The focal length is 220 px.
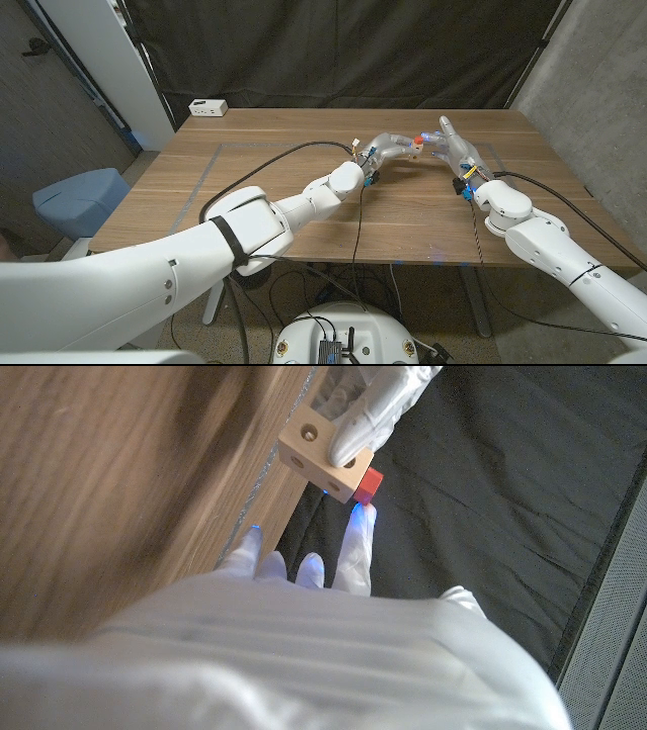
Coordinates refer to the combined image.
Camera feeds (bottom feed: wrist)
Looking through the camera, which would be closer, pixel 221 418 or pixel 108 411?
pixel 108 411

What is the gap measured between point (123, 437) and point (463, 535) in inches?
26.63

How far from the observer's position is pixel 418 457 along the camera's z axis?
2.015 ft

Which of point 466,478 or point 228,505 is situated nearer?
point 228,505

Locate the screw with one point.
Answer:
[369, 485]

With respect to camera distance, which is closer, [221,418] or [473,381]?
[221,418]

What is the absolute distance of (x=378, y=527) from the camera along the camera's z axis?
60.4cm

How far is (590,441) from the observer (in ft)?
2.014

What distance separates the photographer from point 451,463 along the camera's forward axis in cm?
61.4

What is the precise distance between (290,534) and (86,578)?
45.4 centimetres

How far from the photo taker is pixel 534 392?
2.031 ft

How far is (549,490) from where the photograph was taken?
0.609 meters

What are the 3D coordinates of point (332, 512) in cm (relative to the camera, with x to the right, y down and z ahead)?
(1.5, -11.0, 60.9)

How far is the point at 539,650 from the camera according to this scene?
0.591 metres

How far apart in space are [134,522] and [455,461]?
2.297ft

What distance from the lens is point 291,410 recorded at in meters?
0.339

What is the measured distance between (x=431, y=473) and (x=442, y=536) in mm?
161

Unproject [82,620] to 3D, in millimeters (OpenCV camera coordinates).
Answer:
(-192, 47, 176)
